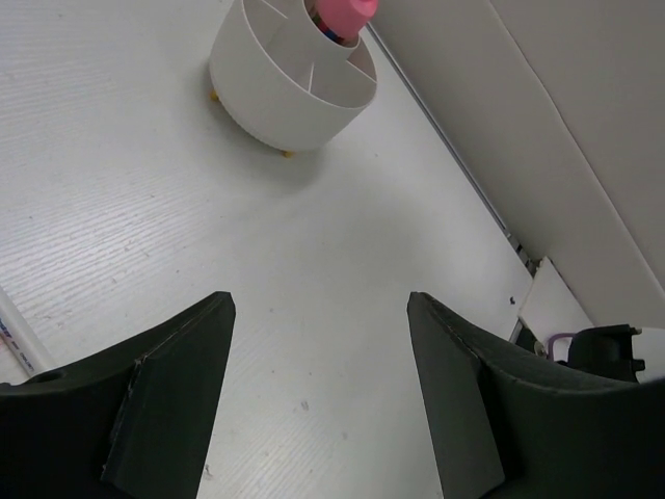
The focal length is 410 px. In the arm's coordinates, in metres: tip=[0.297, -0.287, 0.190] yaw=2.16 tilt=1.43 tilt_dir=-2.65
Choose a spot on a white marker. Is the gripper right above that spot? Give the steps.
White marker: at (17, 333)
Where the gripper would land: (174, 384)
Offset right in the image ≈ -0.094 m
Offset up in the image ≈ 0.015 m
Image right, in the arm's axes = (cos(yaw), sin(yaw)) = (cos(2.16), sin(2.16)) = (-0.556, 0.831)
Image up, in the arm's axes = (-sin(yaw), cos(yaw)) = (-0.831, -0.556)
Move = offset right × image right + offset up × image up = -0.094 × (-0.556, 0.831) + 0.015 × (-0.831, -0.556) = (0.040, -0.086) m
Target = tip + move = (0.297, -0.287) + (0.040, -0.086) = (0.337, -0.373) m
Distance to move = √(0.040² + (-0.086)²) = 0.095 m
Lined up (within 0.02 m)? 0.095 ≥ 0.02, so no
